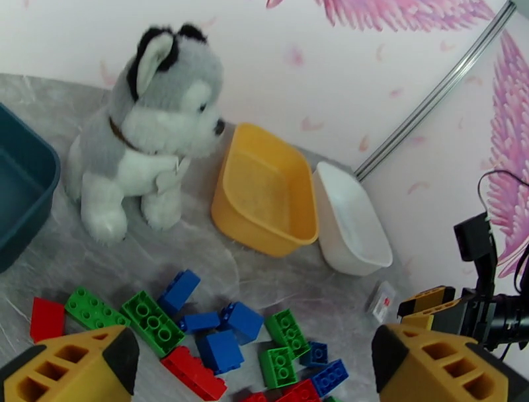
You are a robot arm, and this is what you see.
Operator: If this photo were flipped left to right, which half would the grey-and-white plush dog appear in, left or right?
Robot: Right
Operator: Moving the grey-and-white plush dog which way, left or right, would make it more off-centre in the picture?
Robot: Left
